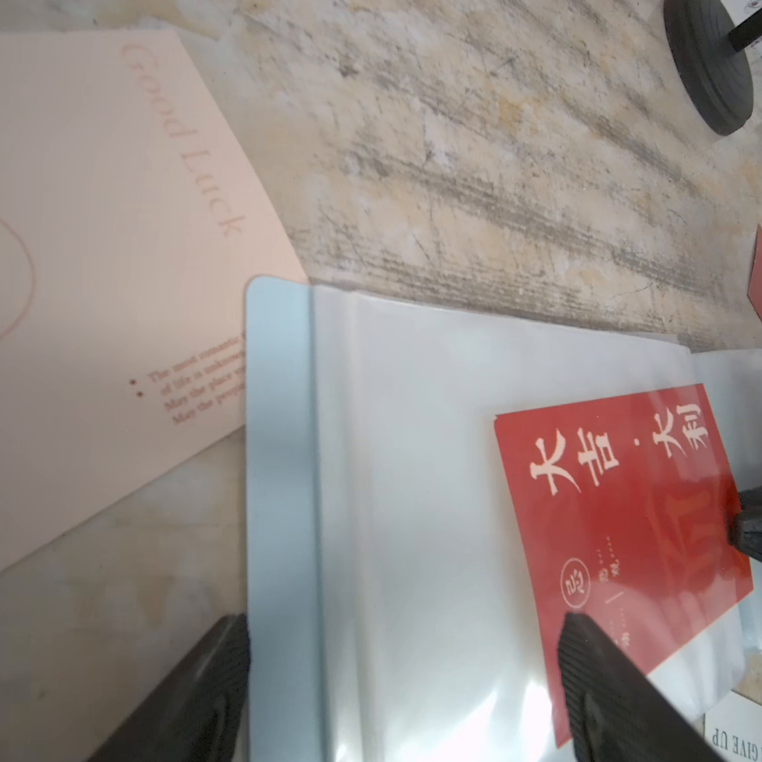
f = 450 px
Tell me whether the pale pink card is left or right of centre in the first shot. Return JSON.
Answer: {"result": "left"}
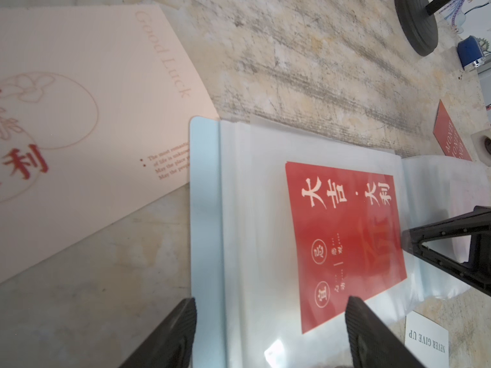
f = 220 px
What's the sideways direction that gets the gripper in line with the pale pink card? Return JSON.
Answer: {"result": "left"}
